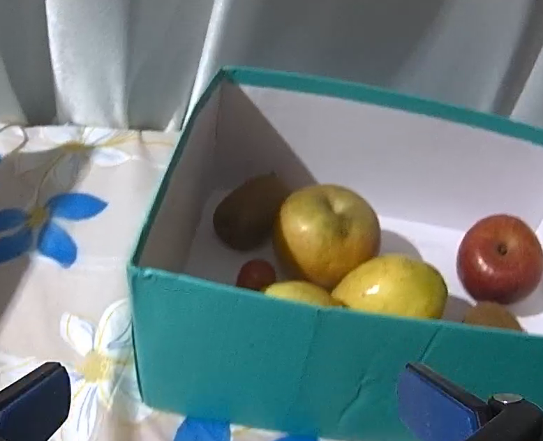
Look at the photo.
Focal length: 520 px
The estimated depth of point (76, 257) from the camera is 344mm.
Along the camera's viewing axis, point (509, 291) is 327mm out.
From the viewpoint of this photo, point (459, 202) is 402mm away.
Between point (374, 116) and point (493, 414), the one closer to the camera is point (493, 414).
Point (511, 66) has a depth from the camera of 488mm.
